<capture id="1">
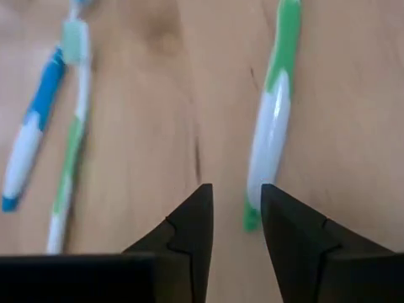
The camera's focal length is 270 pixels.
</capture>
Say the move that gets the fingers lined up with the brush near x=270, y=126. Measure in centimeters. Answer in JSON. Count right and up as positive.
{"right_cm": 1.5, "up_cm": 2.2}

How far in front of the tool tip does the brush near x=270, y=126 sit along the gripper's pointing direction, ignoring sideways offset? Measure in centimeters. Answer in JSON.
{"result_cm": 2.2}

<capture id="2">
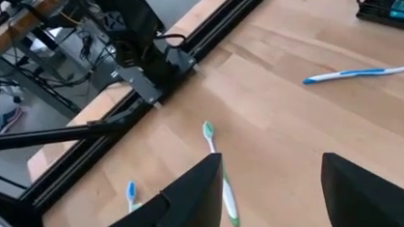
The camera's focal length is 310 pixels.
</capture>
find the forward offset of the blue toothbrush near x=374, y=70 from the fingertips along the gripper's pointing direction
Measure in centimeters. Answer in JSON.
{"result_cm": 35.1}

